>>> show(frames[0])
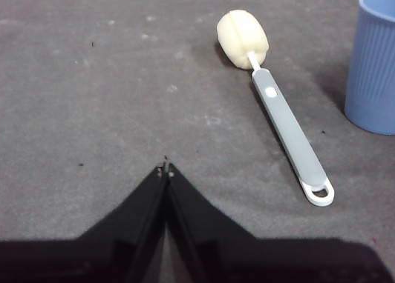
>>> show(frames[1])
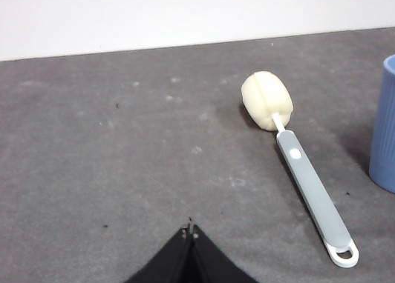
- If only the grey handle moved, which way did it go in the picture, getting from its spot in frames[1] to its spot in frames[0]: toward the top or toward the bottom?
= toward the top
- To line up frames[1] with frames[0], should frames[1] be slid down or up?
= up
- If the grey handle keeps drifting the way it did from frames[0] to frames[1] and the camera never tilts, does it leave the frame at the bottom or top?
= bottom
